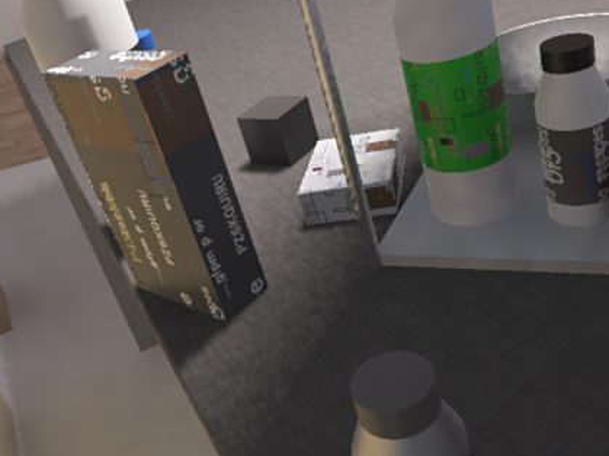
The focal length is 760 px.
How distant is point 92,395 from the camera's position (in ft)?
6.08

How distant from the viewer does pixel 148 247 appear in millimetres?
511

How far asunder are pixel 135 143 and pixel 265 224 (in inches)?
6.66

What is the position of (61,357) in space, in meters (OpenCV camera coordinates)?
(-0.644, 0.344, 2.030)

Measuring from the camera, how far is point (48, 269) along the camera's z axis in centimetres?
249.8

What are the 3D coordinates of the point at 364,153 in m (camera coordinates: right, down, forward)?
(0.046, -0.059, 0.589)

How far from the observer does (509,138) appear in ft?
1.58

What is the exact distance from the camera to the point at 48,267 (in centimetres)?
250.7

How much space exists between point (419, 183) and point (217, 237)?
0.567 ft

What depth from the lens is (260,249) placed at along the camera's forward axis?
1.843 feet

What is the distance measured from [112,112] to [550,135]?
25.8 centimetres

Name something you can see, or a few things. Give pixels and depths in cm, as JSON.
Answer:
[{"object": "bottle", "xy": [574, 132], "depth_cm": 43.2}, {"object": "block", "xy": [278, 131], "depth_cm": 65.6}]

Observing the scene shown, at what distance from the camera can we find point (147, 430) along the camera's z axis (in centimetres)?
169.2

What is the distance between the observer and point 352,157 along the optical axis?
460 millimetres
